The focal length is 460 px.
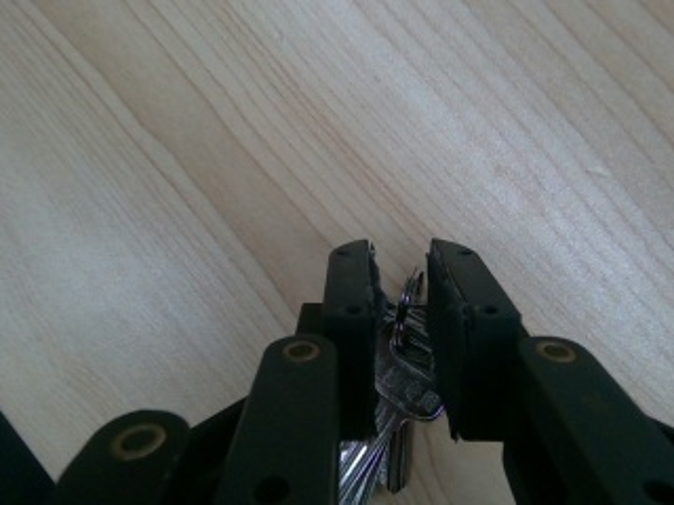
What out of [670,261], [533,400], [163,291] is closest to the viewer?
[533,400]

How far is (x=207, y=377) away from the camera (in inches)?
5.17

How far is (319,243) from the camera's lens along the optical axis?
0.13m

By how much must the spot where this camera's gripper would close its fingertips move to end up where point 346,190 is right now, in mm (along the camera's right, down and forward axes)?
(-12, -23, 13)

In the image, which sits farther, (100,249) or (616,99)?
(100,249)

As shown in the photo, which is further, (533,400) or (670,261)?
(670,261)

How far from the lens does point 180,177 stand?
132 millimetres

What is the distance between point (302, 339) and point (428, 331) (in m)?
0.03

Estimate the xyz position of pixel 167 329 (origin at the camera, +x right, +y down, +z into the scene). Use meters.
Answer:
(-0.048, 0.022, 0.133)

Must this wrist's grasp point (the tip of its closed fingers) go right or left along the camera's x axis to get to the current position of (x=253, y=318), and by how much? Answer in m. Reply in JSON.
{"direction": "left", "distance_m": 0.038}

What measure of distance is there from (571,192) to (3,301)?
165 mm

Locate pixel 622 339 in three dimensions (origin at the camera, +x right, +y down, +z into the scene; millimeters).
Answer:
(74, 23, 114)

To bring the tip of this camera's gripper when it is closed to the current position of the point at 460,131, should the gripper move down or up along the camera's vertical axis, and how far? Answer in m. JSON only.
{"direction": "up", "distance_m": 0.039}

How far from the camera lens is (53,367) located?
13.9 cm

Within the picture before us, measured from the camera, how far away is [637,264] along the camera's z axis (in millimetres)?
113

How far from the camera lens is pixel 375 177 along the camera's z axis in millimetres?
124

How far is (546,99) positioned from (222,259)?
9.8cm

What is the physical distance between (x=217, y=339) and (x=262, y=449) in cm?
8.4

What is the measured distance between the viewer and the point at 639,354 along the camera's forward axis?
0.371 ft

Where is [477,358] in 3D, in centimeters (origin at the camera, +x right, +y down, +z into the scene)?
(2.2, 1.7, 7.1)

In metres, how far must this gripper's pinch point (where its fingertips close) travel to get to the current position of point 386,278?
0.01

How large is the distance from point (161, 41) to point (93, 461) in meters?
0.12

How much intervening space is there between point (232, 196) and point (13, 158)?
0.07 m

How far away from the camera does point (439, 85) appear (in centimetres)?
12.1

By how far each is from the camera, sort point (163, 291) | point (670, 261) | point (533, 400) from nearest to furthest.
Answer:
point (533, 400)
point (670, 261)
point (163, 291)

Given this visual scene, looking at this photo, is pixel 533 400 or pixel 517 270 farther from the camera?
pixel 517 270

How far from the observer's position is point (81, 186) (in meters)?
0.14
